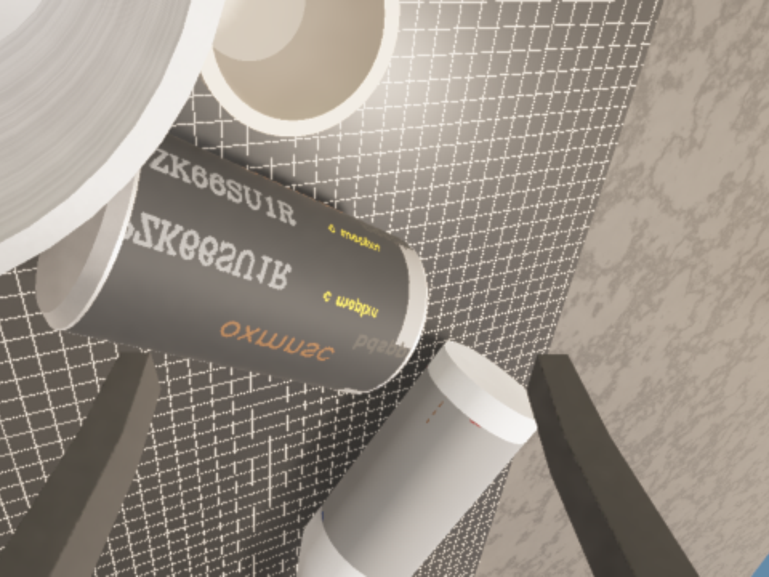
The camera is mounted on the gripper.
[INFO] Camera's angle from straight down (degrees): 45
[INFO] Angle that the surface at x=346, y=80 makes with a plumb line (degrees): 1
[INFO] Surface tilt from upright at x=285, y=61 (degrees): 16
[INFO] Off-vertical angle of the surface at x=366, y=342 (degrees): 85
